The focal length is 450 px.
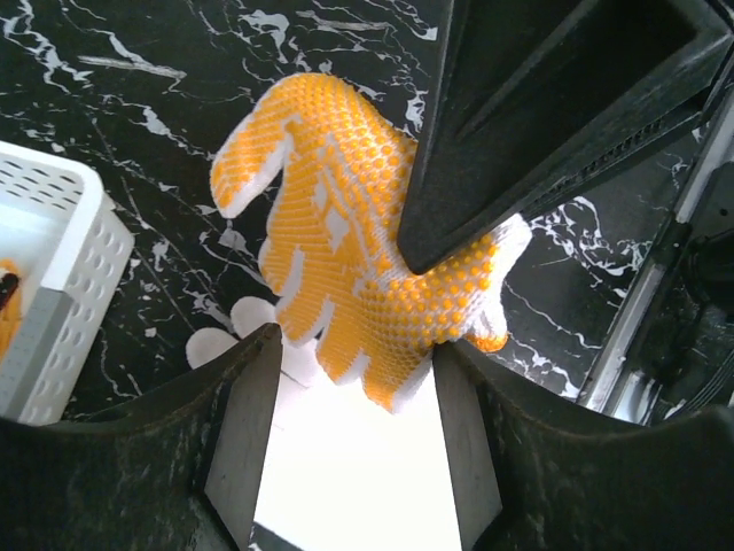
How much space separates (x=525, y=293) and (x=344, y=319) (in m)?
0.204

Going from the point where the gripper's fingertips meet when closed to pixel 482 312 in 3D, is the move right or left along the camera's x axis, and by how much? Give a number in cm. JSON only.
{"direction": "right", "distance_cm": 3.5}

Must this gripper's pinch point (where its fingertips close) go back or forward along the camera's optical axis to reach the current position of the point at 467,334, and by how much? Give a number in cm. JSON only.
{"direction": "back", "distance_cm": 2.0}

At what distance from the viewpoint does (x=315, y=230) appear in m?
0.158

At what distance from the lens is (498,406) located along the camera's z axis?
3.20 inches

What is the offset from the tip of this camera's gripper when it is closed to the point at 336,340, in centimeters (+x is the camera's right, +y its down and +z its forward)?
(-0.7, 0.4, 1.8)

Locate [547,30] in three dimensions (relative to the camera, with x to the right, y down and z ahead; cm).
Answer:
(4.4, -5.8, 10.3)

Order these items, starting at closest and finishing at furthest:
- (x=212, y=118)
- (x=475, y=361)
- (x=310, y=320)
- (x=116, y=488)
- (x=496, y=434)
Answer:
(x=116, y=488) < (x=496, y=434) < (x=475, y=361) < (x=310, y=320) < (x=212, y=118)

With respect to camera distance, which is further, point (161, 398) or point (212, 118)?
point (212, 118)

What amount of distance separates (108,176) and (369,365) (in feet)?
0.862

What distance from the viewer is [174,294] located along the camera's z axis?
29.6 cm

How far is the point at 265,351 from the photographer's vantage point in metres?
0.125

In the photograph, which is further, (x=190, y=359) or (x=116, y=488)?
(x=190, y=359)

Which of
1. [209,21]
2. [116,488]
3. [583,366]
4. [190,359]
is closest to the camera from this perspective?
[116,488]

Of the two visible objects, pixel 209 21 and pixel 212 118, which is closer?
pixel 212 118

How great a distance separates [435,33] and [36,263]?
348 mm

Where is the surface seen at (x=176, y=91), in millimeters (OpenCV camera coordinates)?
(-138, -143, 338)

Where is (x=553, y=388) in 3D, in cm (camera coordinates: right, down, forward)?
(13.2, 7.4, 30.3)

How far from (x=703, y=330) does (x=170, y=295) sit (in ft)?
1.218

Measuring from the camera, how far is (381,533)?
26.1cm

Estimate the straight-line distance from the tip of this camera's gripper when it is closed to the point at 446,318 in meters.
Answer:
0.037

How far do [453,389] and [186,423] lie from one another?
0.227ft

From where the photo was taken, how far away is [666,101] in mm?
91

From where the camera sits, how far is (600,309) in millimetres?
321

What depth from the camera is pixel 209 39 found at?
353 millimetres

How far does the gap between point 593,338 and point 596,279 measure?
0.044m

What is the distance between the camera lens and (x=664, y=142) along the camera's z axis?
0.404 ft
